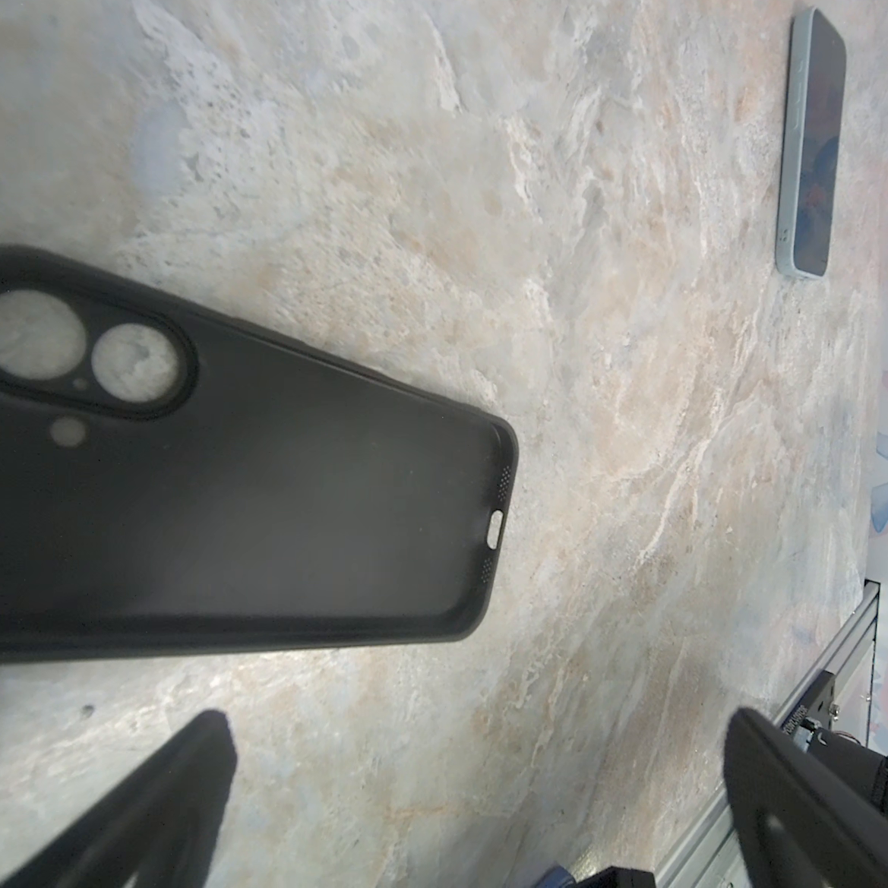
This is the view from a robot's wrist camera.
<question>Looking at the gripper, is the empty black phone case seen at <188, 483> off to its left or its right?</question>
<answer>left</answer>
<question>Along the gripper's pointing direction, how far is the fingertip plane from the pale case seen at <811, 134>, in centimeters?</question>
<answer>31.6 centimeters</answer>
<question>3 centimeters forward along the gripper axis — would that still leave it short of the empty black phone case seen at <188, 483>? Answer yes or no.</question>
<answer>yes</answer>
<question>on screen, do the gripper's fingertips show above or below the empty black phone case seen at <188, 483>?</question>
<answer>below</answer>
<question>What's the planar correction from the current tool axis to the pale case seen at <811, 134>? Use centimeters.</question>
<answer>22.3 centimeters to the right; 10.8 centimeters up</answer>
